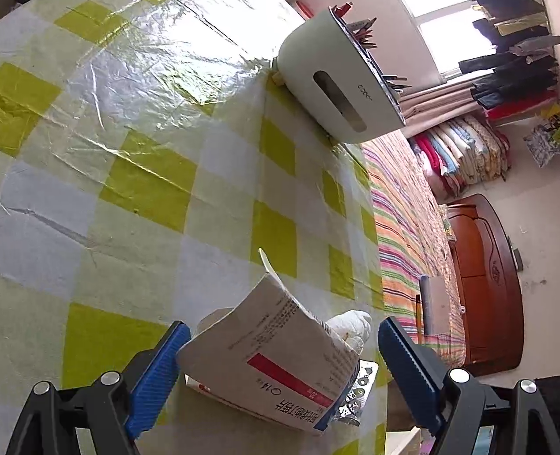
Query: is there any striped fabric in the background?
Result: Yes, there's multicolored striped fabric beyond the table.
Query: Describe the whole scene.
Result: A white carton with a red stripe sits on a table with a shiny green and pale checked cover, between the dark gripper fingers. A white holder with pens or similar items stands further back. Beyond the table there are striped fabric, piles of folded cloth and a brown piece of furniture.
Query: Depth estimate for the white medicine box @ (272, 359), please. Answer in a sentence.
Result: Relative to the camera, the white medicine box @ (272, 359) sits at a depth of 11.3 centimetres.
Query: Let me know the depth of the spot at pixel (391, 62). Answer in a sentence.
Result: Measured from the camera, the spot at pixel (391, 62) is 211.9 centimetres away.
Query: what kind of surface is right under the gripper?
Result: table with a shiny green checked cover
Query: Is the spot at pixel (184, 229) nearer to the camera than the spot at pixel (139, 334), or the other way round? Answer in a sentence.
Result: Comparing the spot at pixel (139, 334) and the spot at pixel (184, 229), the smaller distance from the camera belongs to the spot at pixel (139, 334).
